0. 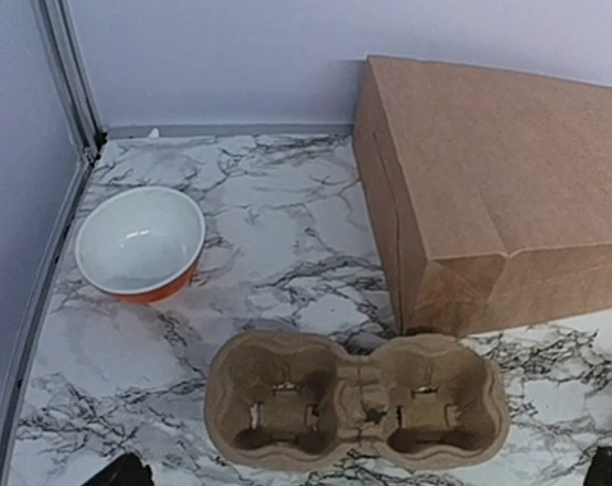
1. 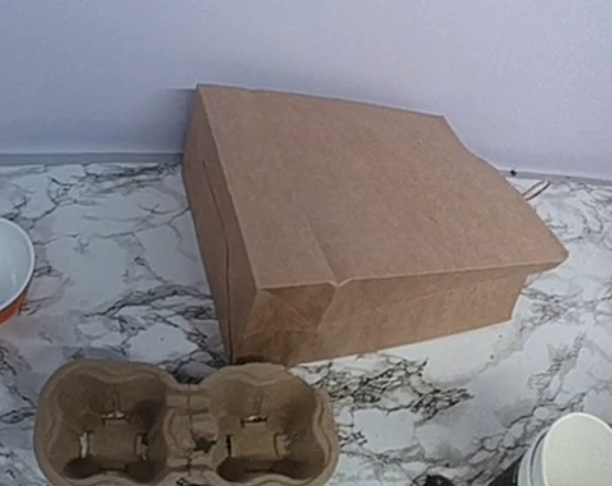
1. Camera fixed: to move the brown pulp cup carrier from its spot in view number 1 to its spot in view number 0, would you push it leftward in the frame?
No.
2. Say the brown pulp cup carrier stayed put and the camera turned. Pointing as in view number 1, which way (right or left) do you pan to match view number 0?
Left.
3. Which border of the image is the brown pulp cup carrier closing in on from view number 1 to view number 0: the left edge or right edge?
Right edge.
